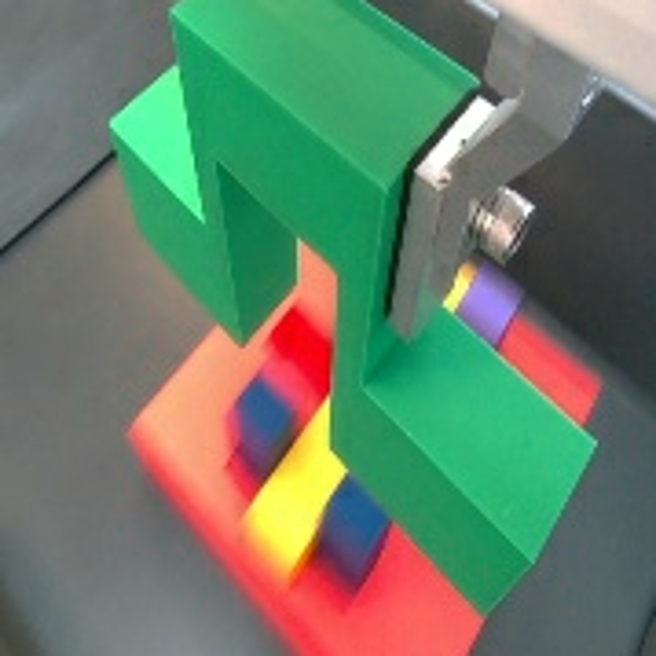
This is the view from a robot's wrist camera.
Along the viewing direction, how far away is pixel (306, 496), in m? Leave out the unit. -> 0.337
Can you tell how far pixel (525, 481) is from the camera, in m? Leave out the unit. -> 0.142
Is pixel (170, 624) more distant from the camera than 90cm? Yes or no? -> No.
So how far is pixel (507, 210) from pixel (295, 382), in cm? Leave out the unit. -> 29.6
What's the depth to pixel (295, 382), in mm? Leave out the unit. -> 399
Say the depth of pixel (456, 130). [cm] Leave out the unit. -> 11.2
